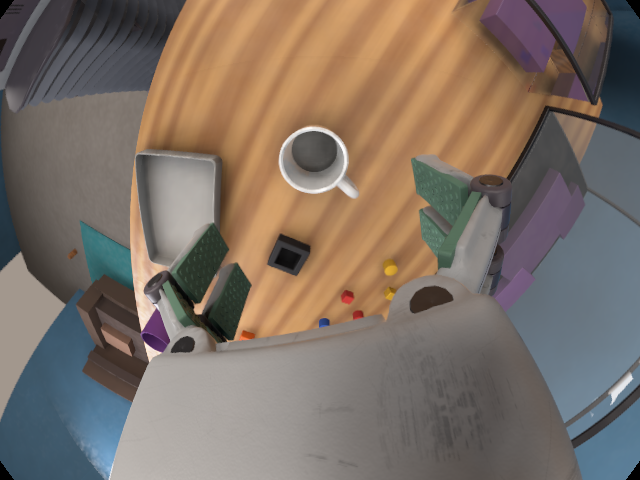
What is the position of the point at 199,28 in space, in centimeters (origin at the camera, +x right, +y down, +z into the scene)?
(-15.7, -27.6, 18.7)

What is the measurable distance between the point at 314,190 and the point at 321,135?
8.4 centimetres

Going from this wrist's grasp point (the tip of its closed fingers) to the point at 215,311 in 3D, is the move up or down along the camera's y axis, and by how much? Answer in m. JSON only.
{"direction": "down", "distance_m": 0.042}

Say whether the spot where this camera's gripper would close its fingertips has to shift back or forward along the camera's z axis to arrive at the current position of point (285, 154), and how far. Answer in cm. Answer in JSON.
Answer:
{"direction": "forward", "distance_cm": 10.6}

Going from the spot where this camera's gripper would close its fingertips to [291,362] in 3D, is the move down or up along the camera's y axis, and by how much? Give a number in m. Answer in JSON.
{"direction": "down", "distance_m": 0.026}

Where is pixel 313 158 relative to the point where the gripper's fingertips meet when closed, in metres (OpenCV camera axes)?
(-0.009, -0.098, 0.159)

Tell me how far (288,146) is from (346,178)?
0.085 meters

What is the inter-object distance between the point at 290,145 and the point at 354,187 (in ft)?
0.299

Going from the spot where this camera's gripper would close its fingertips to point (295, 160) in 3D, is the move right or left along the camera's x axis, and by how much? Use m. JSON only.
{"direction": "left", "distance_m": 0.032}

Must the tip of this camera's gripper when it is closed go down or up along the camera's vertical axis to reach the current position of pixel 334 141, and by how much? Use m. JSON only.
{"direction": "up", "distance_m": 0.118}

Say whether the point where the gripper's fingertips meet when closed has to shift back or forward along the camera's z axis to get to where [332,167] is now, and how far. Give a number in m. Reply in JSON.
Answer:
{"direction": "forward", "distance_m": 0.151}

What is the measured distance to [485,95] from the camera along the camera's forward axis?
9.19 inches

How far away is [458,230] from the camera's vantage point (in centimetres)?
5.2

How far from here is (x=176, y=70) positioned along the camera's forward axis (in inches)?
8.49

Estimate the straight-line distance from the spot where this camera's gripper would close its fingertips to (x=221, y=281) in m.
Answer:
0.064

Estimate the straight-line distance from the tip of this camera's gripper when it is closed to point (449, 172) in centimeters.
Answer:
7.4

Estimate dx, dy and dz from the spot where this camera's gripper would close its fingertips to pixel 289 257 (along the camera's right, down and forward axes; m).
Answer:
(-0.049, 0.034, 0.243)

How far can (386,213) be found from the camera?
336 millimetres

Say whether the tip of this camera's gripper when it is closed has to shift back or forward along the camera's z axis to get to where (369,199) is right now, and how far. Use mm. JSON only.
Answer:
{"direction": "forward", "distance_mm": 195}

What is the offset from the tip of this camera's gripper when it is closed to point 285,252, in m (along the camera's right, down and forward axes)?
(-0.055, 0.026, 0.238)
